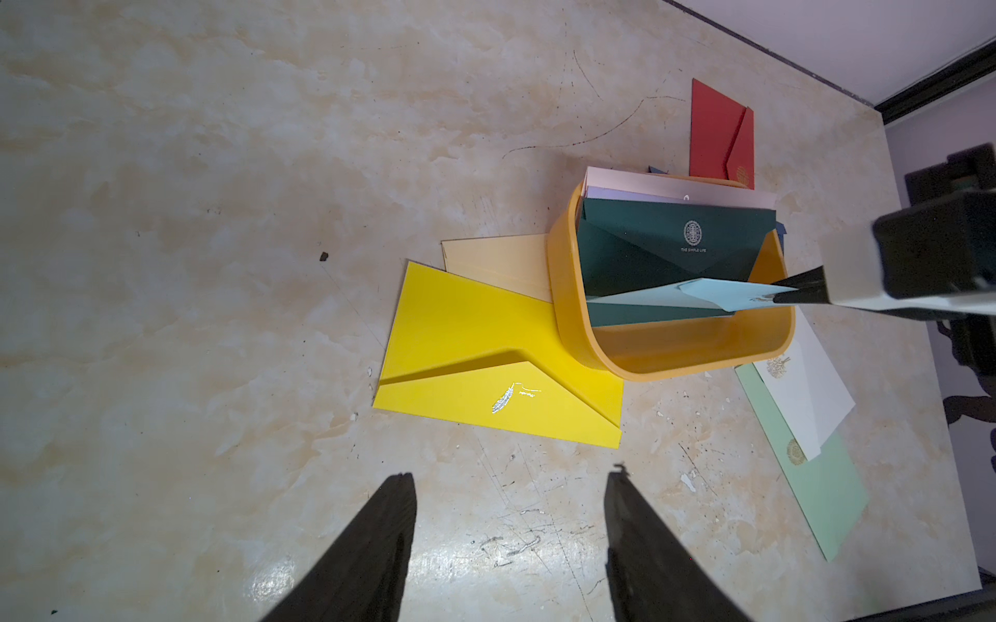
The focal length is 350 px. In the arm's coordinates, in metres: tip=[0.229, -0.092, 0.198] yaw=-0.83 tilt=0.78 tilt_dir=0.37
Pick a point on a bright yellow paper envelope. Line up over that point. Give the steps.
Bright yellow paper envelope: pixel (485, 345)
Going straight down, the gripper lands at: (420, 428)
Gap right in the picture ≈ 0.052 m
Gap up in the picture ≈ 0.062 m
Picture right, in the arm's axes = (cos(yaw), sin(yaw)) = (cos(-0.83), sin(-0.83)) = (0.675, -0.738)
Picture up, in the arm's axes = (-sin(yaw), cos(yaw)) = (0.738, 0.675)
Move = gap right * picture right + gap up * picture up = 0.052 * (0.675, -0.738) + 0.062 * (0.738, 0.675) = (0.081, 0.003) m
New position = tip + move = (0.229, -0.092) + (0.081, 0.003) = (0.310, -0.089) m
Distance to move = sqrt(0.081^2 + 0.003^2) = 0.081 m
Lined up before the move (within 0.02 m)? 0.081 >= 0.02, so no
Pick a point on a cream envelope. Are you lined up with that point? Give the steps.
Cream envelope: pixel (496, 263)
Going straight down, the gripper lands at: (420, 428)
Gap right in the picture ≈ 0.061 m
Gap up in the picture ≈ 0.132 m
Picture right, in the arm's axes = (cos(yaw), sin(yaw)) = (cos(-0.83), sin(-0.83)) = (0.675, -0.738)
Picture up, in the arm's axes = (-sin(yaw), cos(yaw)) = (0.738, 0.675)
Move = gap right * picture right + gap up * picture up = 0.061 * (0.675, -0.738) + 0.132 * (0.738, 0.675) = (0.139, 0.044) m
New position = tip + move = (0.229, -0.092) + (0.139, 0.044) = (0.368, -0.048) m
Distance to move = sqrt(0.139^2 + 0.044^2) = 0.146 m
Lined up (within 0.02 m)? 0.146 >= 0.02, so no
